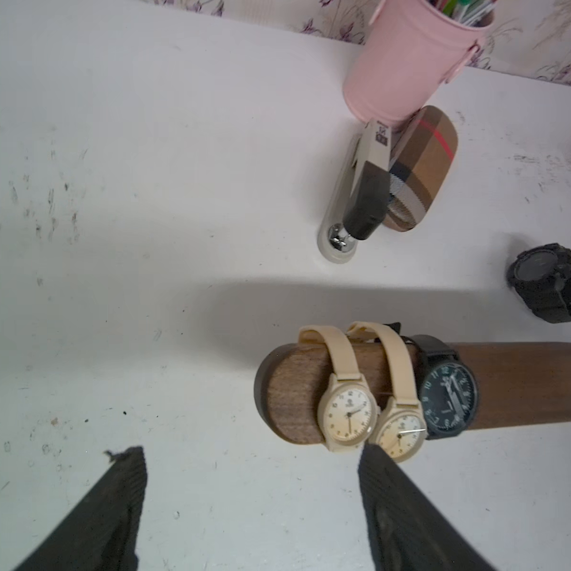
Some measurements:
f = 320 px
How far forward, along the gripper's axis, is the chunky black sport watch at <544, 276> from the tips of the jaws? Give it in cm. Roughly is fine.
22
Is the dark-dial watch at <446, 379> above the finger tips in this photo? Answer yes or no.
yes
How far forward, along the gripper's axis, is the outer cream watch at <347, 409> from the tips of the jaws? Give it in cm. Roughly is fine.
6
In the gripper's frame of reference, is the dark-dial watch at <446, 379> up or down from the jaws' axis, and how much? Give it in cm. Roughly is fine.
4 down
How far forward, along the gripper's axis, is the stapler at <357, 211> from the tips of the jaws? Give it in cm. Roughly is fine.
19
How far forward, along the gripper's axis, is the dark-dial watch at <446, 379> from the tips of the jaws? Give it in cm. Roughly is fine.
8
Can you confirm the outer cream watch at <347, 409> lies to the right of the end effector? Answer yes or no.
yes
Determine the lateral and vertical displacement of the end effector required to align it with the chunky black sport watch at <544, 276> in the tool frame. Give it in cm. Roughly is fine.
28 to the right, 5 down
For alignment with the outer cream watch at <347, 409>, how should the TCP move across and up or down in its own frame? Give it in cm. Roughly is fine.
5 to the right, 4 down
